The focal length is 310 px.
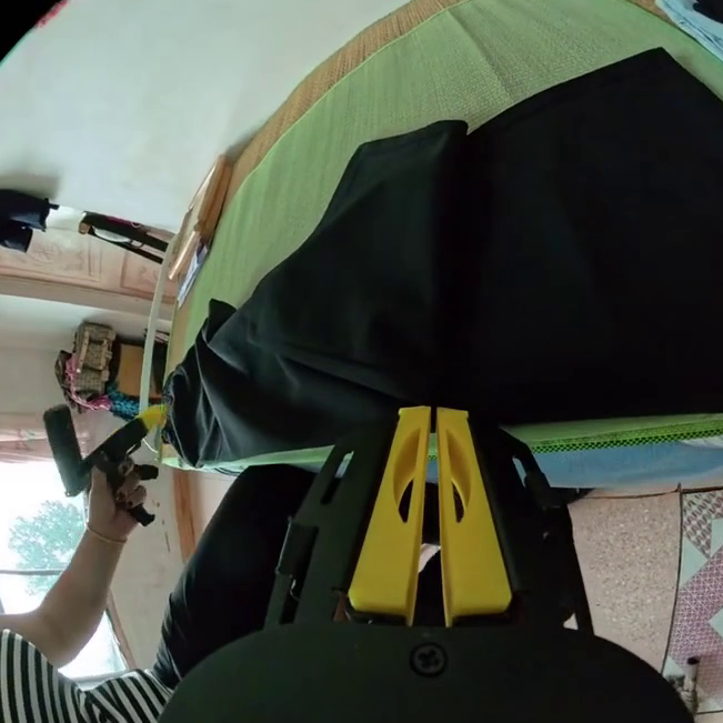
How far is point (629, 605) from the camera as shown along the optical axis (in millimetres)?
507

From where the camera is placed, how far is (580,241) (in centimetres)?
19.3

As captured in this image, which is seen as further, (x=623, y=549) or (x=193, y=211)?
(x=193, y=211)

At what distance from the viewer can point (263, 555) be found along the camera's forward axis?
1.405ft

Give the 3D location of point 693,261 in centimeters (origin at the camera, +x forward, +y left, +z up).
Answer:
(12.1, -20.3, 7.9)

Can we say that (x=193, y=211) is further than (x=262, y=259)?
Yes

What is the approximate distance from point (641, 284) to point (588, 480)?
179mm

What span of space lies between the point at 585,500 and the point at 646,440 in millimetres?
835

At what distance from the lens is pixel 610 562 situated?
1.981ft

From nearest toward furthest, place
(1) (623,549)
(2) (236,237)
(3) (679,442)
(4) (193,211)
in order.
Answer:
(3) (679,442), (1) (623,549), (2) (236,237), (4) (193,211)

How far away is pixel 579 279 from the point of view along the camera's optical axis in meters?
0.193

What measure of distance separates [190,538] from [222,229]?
4.202 metres

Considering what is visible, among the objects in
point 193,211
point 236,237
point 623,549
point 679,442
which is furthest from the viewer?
point 193,211

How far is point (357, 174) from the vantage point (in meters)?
0.464

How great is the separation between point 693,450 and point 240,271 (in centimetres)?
92.9

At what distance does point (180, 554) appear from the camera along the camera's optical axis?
346.4cm

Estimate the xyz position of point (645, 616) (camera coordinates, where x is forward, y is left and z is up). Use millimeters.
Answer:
(451, -832, -754)

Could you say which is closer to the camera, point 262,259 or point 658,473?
point 658,473

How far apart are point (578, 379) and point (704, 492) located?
0.894m

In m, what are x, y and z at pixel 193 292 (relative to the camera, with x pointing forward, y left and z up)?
(1.272, 0.722, 0.309)

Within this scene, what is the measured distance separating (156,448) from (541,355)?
1.662 meters

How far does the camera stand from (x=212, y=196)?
1238mm

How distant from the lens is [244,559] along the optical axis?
1.394 feet
